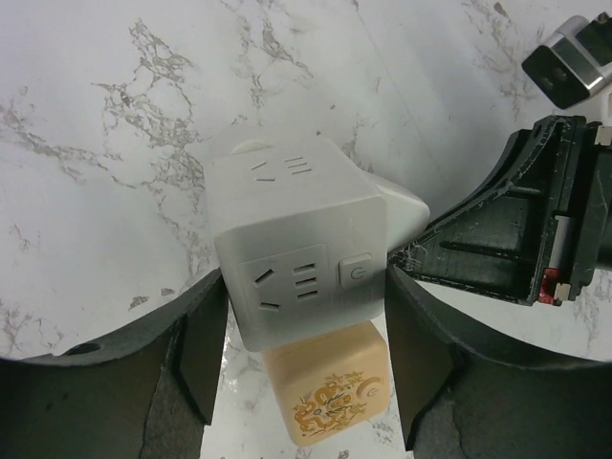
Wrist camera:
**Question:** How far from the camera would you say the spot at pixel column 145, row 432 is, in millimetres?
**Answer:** 73

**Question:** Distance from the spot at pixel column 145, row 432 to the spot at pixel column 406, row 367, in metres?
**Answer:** 0.075

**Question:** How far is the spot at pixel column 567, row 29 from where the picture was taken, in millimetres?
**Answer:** 201

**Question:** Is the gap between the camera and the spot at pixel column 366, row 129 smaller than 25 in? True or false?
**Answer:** true

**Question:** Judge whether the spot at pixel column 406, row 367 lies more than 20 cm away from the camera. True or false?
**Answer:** false

